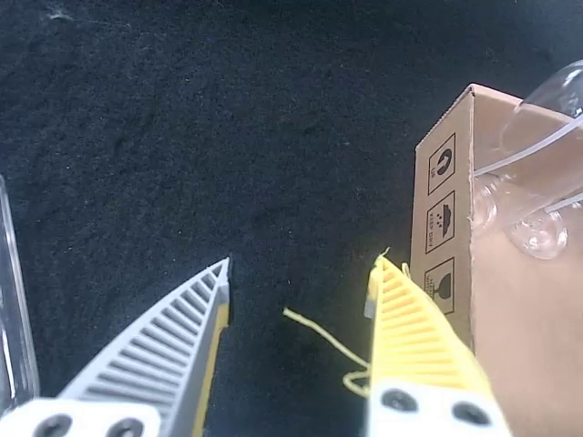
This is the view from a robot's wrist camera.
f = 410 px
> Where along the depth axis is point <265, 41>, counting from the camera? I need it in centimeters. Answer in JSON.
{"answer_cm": 25}
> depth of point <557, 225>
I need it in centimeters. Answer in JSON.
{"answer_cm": 23}
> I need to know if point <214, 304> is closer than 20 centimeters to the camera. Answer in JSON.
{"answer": true}
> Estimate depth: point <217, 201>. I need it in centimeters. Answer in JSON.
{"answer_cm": 20}
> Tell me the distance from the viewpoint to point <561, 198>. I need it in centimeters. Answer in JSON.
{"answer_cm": 23}
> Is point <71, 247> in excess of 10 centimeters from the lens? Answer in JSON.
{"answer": true}
